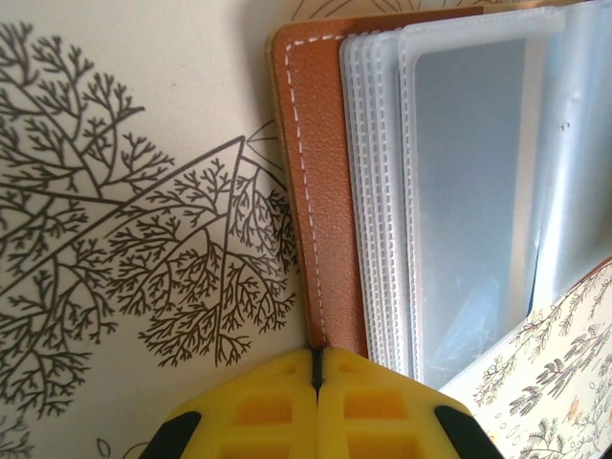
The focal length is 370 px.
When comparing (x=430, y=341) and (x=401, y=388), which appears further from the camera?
(x=430, y=341)

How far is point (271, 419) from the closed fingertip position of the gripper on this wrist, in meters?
0.024

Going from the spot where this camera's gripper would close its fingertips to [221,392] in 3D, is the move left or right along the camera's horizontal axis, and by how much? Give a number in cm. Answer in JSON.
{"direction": "left", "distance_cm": 1.9}

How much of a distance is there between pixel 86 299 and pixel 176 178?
0.083 ft

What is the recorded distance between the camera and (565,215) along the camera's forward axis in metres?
0.129

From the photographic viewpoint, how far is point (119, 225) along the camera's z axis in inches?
2.44

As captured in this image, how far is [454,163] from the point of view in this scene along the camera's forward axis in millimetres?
82

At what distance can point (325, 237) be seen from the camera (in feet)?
0.249

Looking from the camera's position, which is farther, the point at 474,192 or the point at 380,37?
the point at 474,192

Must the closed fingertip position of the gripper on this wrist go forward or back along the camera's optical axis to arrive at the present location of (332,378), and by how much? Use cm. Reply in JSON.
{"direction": "back", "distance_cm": 2.0}

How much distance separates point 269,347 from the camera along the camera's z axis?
0.086 meters

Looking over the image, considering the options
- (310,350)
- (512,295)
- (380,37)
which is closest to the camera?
(380,37)

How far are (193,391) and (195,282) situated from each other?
0.082 ft

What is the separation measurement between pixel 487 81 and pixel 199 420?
3.46 inches

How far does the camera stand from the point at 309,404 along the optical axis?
0.214ft

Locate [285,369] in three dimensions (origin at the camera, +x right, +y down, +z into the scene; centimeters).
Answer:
(-0.5, 3.0, 7.9)

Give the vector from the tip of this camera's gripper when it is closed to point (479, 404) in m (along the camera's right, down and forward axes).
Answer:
(0.070, 0.039, 0.062)

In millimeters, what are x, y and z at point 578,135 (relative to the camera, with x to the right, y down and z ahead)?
(85, -30, 116)

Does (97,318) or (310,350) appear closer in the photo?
(97,318)

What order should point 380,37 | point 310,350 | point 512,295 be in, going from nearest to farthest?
point 380,37 → point 310,350 → point 512,295

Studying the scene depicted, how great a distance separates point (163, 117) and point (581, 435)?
331 millimetres

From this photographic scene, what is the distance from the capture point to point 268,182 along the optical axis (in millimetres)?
75

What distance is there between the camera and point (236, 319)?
79 millimetres

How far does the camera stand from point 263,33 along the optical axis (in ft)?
0.216

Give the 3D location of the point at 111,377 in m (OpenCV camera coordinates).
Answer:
(-0.037, 0.027, 0.068)

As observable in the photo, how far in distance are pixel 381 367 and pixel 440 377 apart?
0.035 meters
